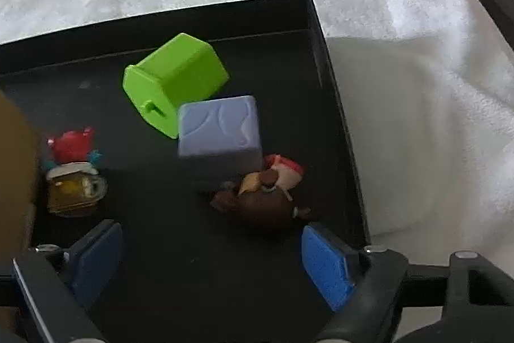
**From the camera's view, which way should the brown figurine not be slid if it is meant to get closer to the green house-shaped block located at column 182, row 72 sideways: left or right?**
Right

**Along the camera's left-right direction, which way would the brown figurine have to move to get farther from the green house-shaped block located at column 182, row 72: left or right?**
Right

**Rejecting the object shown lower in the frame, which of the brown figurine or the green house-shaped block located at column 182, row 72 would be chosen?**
The green house-shaped block

